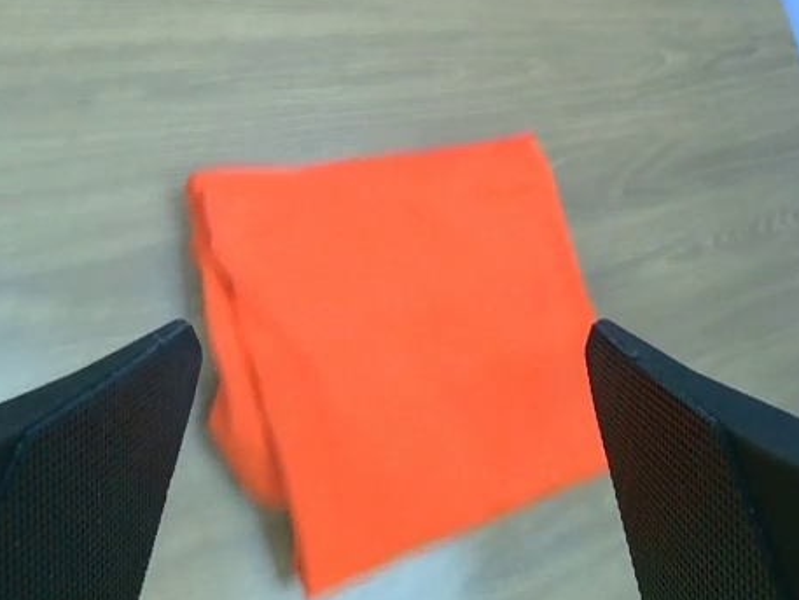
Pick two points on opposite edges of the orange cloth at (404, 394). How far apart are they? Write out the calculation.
Physical size ≈ 21.7 cm
Edges: (379, 158), (421, 546)
Size in the image = √((421 - 379)² + (546 - 158)²) = 390 px
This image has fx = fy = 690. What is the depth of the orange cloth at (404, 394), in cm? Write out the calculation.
Depth = focal length · physical size / size in the image = 690 · 21.7 / 390 = 38.4 cm
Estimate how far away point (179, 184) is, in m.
0.362
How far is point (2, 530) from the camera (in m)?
0.080
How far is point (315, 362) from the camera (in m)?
0.342
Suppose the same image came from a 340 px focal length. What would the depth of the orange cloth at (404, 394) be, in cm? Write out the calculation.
Depth = focal length · physical size / size in the image = 340 · 21.7 / 390 = 18.9 cm
